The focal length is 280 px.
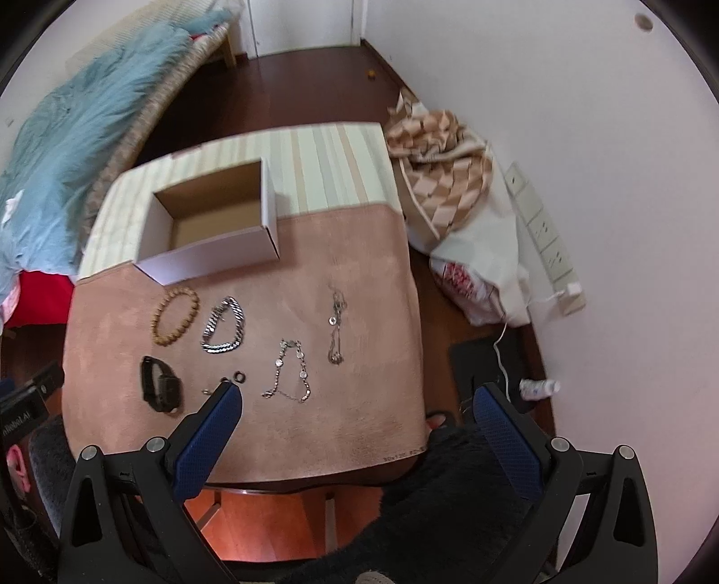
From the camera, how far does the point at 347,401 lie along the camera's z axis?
280 millimetres

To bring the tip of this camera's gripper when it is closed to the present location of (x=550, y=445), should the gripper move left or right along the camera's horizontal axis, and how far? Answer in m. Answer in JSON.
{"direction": "right", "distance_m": 0.058}

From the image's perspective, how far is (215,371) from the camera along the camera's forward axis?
282mm

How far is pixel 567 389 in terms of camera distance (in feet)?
1.823

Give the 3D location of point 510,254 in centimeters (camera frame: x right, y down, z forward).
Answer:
(39.7, -13.2, 63.1)

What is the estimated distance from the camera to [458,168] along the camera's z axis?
0.679m

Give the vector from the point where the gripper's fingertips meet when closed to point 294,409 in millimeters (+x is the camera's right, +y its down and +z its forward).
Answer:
(-68, 73, 145)

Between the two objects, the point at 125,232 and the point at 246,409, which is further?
the point at 125,232

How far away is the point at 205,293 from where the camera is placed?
12.33 inches

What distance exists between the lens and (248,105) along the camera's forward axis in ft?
3.741

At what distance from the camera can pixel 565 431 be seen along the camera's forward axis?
54.8cm

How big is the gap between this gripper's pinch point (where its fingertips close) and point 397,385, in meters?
0.171

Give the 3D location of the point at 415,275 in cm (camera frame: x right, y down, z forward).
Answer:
(17.5, -8.9, 81.2)

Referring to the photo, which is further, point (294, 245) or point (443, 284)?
point (443, 284)

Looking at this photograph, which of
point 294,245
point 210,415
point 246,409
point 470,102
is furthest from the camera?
point 470,102

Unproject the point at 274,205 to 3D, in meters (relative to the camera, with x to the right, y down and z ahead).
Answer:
(-0.112, -0.136, 0.349)

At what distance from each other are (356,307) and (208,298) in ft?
0.605

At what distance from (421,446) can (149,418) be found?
33.1cm

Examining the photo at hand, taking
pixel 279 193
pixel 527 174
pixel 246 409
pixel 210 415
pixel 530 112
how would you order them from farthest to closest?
pixel 527 174 → pixel 530 112 → pixel 279 193 → pixel 246 409 → pixel 210 415

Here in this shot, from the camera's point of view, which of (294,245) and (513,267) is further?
(513,267)

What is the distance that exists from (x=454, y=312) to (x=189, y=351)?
27.13 inches

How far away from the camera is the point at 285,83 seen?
1.234 m

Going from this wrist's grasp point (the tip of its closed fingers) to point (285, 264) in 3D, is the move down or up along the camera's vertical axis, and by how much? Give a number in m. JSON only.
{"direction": "up", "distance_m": 0.087}

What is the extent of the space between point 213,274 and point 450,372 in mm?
637

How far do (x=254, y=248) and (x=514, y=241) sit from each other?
65.4 centimetres

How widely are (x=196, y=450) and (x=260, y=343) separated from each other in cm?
23.8

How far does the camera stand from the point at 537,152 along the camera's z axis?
51.5cm
